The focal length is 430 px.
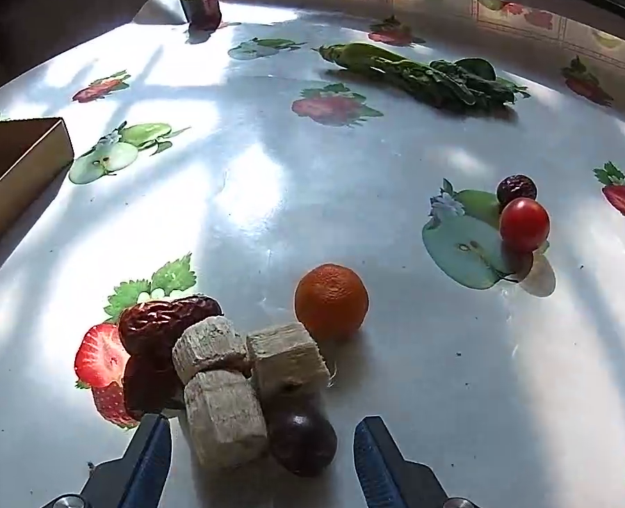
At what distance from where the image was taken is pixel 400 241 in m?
0.23

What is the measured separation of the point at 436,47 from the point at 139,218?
44.0cm

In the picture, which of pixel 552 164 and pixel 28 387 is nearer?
pixel 28 387

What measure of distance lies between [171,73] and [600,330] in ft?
1.47

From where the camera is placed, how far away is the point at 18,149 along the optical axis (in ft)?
0.96

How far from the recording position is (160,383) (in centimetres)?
16.3

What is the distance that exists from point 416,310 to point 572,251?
0.397 feet

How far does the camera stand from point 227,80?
39.3cm

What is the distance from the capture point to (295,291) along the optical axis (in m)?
0.18

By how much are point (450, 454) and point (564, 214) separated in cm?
19.1

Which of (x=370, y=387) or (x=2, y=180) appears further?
(x=2, y=180)

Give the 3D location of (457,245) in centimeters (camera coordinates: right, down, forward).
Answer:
(7.9, -0.6, 22.6)

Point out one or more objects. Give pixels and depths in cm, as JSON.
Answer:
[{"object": "dark plum", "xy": [302, 431], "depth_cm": 13.0}, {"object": "fruit-print cloth", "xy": [509, 424], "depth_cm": 15.3}, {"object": "cherry tomato", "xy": [524, 224], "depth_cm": 21.0}, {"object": "orange", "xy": [331, 300], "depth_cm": 16.8}, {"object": "dark jar", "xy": [202, 3], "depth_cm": 55.3}]

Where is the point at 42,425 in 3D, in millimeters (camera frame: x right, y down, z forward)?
(-115, 71, 145)

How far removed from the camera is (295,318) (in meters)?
0.19

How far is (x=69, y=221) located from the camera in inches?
9.49

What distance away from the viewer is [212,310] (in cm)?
16.9

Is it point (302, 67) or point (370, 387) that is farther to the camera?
point (302, 67)
